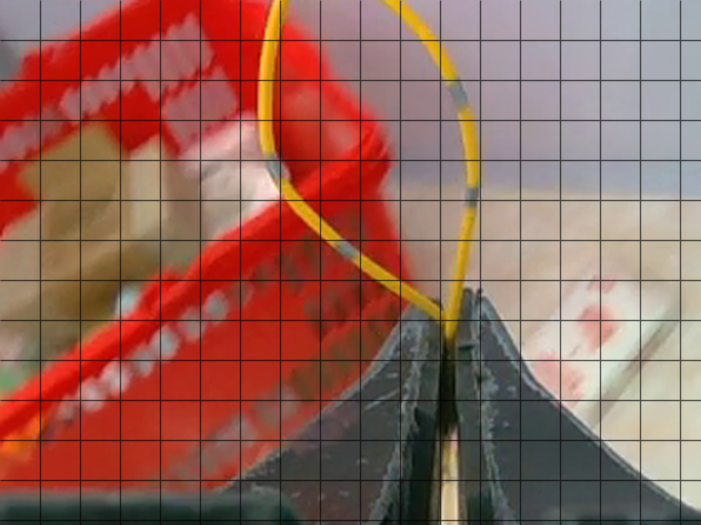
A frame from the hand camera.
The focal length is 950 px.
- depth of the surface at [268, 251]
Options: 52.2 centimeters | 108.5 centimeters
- 52.2 centimeters
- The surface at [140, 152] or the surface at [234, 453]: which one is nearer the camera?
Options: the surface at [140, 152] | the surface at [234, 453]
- the surface at [234, 453]
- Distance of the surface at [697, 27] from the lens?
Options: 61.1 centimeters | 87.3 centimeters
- 61.1 centimeters
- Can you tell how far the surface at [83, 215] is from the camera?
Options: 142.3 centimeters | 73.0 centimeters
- 73.0 centimeters
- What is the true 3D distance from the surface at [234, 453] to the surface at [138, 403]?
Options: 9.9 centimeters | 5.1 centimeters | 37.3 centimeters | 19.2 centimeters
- 9.9 centimeters
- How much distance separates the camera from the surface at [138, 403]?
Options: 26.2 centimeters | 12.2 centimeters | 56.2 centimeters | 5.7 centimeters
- 56.2 centimeters
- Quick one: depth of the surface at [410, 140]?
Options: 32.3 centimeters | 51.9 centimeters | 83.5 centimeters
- 83.5 centimeters
